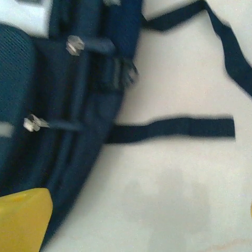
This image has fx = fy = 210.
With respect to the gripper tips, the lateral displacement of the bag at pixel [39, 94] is 9.6cm left.
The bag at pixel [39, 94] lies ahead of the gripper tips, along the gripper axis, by 9.9cm.
